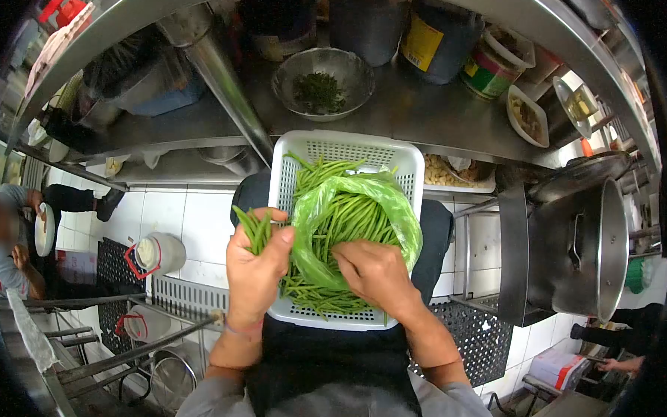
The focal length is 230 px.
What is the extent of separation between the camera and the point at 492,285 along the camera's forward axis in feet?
2.577

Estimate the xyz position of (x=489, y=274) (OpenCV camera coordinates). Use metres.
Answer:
(0.685, 0.290, 0.806)

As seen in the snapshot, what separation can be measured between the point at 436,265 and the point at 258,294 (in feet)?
1.099

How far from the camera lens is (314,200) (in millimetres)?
334

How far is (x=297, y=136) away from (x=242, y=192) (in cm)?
15.7

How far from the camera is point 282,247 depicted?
23.5 cm

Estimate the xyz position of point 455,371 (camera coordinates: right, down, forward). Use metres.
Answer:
(0.222, 0.294, 0.292)

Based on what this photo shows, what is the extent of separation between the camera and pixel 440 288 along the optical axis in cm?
82.3

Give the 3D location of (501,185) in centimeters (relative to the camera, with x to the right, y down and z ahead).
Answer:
(56.5, -7.3, 61.8)

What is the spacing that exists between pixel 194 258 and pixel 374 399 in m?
0.902

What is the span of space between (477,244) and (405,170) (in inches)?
26.79

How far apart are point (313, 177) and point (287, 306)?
10.13 inches

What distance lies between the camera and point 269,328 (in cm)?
38.0

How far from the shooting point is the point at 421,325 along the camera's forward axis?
308 mm

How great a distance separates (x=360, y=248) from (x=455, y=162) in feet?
1.436

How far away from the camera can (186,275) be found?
80.8 centimetres

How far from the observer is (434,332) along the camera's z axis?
316mm

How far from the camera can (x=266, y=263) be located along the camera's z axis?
227mm
